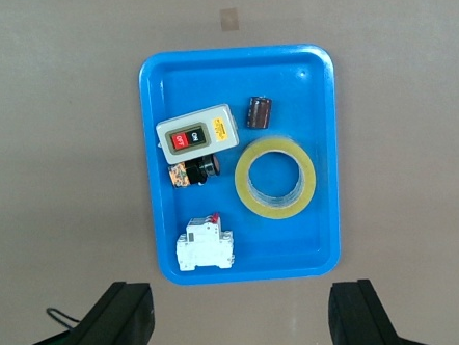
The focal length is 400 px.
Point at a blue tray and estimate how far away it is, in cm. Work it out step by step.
Location: (182, 83)
Edge pixels: (234, 49), (249, 279)
Span in pixels = √((249 − 234)² + (279 − 49)²) = 230 px
Real span ≈ 33.0 cm
Distance = focal length × real span ÷ span in pixels = 400 × 33.0 ÷ 230 = 57.4 cm
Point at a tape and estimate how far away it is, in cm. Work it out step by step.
Location: (274, 208)
Edge pixels: (275, 136), (275, 218)
Span in pixels = 218 − 136 = 82 px
Real span ≈ 11.4 cm
Distance = focal length × real span ÷ span in pixels = 400 × 11.4 ÷ 82 = 55.6 cm
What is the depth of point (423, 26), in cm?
56.8
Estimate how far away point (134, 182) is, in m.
0.59
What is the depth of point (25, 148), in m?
0.58
